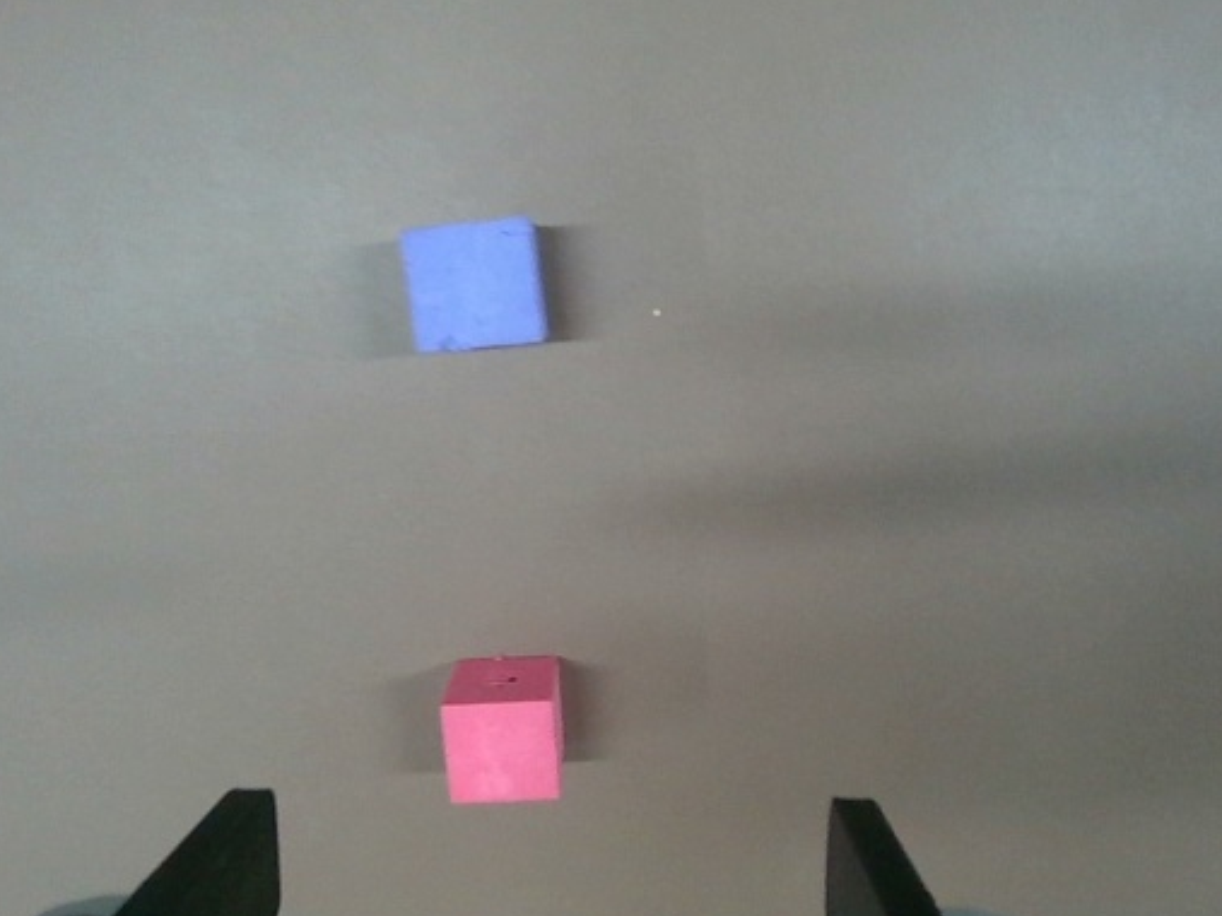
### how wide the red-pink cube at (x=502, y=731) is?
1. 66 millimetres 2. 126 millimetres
1

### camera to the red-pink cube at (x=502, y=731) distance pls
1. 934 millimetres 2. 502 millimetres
2

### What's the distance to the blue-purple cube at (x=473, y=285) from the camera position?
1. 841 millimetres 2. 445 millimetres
2

